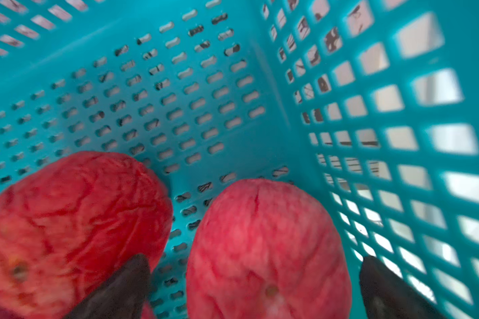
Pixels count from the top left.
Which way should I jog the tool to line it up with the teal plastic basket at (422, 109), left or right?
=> right
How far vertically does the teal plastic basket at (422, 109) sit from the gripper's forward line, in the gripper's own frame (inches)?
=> up by 2.8 inches
